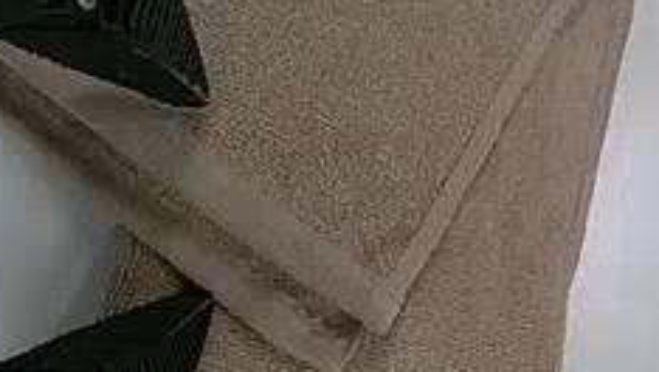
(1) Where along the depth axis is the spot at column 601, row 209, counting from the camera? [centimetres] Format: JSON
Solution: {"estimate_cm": 27.7}
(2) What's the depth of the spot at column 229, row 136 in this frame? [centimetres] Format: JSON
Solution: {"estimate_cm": 22.2}
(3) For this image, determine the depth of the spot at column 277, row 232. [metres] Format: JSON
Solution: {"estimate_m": 0.216}
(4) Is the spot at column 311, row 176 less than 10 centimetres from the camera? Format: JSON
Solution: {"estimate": false}
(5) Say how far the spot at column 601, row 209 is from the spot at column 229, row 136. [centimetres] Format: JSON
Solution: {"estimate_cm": 17.5}
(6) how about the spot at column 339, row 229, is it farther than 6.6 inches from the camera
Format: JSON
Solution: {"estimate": true}
